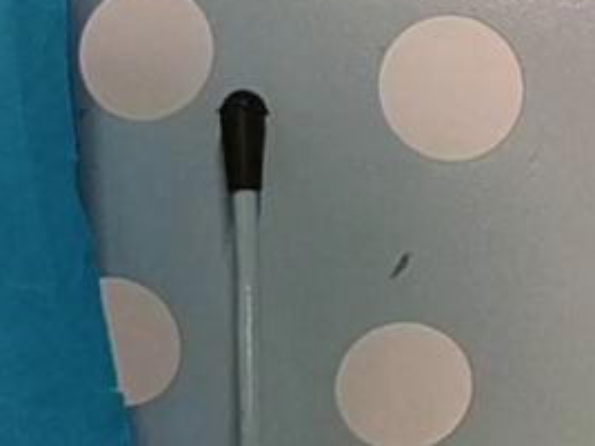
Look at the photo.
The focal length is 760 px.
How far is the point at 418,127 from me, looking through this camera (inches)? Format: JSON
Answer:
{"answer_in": 4}
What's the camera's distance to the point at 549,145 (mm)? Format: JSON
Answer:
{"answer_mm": 102}
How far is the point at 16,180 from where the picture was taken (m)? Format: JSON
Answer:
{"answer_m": 0.10}
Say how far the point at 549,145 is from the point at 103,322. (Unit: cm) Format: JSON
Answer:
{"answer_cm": 7}
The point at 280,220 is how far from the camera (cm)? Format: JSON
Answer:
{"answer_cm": 11}
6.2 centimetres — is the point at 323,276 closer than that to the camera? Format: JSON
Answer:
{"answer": false}
